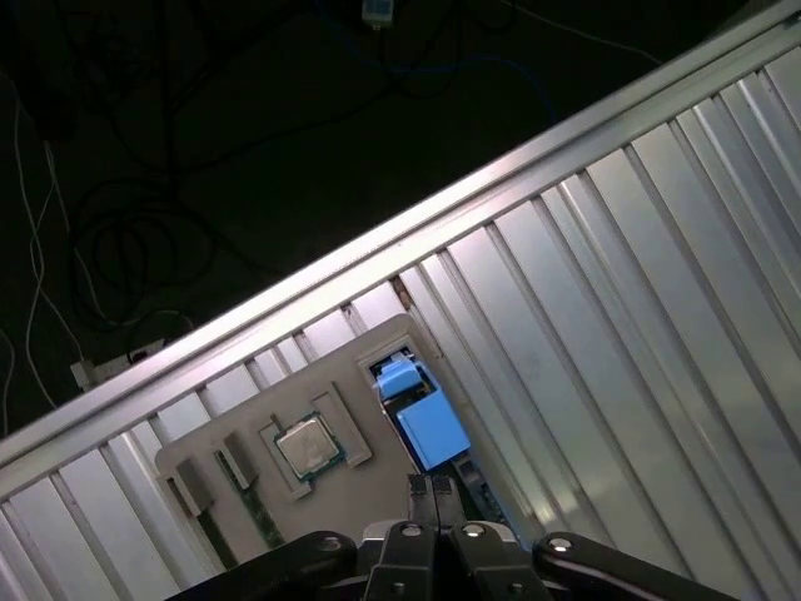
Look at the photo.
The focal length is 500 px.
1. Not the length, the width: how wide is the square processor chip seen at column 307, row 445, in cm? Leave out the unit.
3.5
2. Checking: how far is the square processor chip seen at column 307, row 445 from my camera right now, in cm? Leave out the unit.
33.4
